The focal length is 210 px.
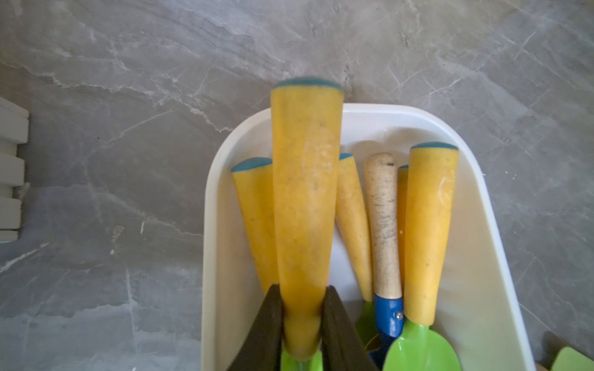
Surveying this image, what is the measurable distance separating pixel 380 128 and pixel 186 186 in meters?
0.151

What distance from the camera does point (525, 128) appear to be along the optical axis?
0.233m

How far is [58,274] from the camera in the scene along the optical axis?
0.452ft

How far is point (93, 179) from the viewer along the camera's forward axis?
0.501 ft

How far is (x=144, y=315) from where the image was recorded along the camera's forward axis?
140mm

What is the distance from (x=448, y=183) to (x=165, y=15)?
0.859ft

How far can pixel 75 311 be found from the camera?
135 millimetres

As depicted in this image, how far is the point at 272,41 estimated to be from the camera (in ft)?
0.660

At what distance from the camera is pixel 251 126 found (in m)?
0.112

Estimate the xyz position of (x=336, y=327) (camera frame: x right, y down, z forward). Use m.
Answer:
(0.013, 0.046, 0.069)

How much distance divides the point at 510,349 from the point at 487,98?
0.759ft

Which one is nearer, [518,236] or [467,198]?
[467,198]

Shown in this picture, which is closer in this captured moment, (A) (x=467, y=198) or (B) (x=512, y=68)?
(A) (x=467, y=198)

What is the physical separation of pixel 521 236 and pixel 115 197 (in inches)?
14.07

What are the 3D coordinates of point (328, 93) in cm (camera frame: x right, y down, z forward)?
(1.0, -2.5, 6.3)

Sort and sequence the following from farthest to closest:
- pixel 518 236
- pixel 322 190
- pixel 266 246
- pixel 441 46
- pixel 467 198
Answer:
pixel 441 46 > pixel 518 236 > pixel 467 198 > pixel 266 246 > pixel 322 190

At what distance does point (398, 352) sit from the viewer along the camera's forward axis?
0.414 ft

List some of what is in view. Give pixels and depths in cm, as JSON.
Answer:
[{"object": "blue collar", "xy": [389, 316], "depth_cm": 13.3}, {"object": "shovel", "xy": [306, 208], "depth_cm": 6.9}]
